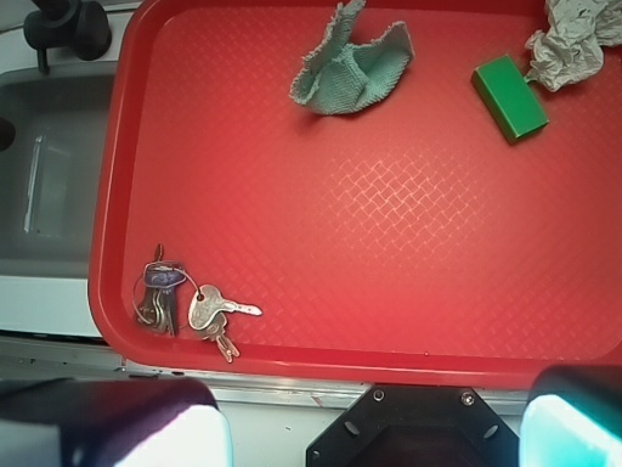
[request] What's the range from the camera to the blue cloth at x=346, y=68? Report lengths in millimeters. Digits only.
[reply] 291
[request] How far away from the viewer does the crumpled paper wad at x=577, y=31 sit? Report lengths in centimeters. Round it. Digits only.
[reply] 28
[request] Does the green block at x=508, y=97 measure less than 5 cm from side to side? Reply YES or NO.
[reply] YES
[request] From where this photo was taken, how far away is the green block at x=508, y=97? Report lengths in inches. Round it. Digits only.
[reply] 12
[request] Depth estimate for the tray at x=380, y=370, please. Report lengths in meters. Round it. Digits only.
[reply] 0.28
